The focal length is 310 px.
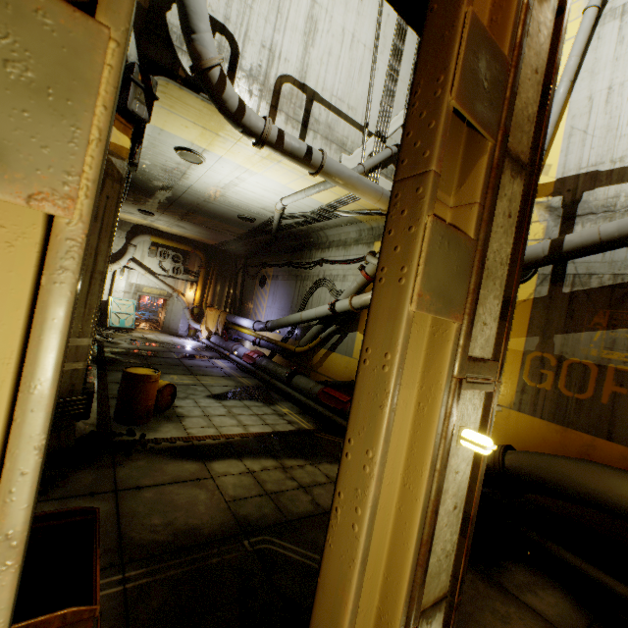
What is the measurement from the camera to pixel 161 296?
22.9 m

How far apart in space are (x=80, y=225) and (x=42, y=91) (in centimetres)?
29

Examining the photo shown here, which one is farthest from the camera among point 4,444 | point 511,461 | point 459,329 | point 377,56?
point 377,56

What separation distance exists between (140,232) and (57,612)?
2360 centimetres

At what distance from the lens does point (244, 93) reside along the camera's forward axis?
6723mm

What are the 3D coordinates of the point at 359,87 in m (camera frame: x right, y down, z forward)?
(1.22, -6.06, 8.41)

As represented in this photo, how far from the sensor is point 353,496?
1579 millimetres

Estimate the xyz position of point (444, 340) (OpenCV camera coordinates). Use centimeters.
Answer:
(74, 15, 179)

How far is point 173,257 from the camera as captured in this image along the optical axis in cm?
2238

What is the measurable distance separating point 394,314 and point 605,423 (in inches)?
281

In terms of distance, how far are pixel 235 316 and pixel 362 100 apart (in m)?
13.5

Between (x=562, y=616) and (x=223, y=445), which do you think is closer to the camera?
(x=562, y=616)

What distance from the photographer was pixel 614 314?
20.2ft

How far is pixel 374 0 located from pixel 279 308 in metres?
12.4

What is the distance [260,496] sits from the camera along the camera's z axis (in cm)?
541

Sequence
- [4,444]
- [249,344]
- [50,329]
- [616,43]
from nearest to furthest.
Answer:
1. [50,329]
2. [4,444]
3. [616,43]
4. [249,344]

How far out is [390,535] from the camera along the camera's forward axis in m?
1.87

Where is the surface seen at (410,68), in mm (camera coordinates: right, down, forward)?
(2895, -7363, 9406)

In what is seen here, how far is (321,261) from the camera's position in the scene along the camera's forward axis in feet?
47.3

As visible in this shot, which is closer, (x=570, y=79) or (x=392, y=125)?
(x=570, y=79)

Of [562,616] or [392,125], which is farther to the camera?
[392,125]

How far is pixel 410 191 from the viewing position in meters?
1.60

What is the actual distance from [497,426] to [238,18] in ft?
35.0
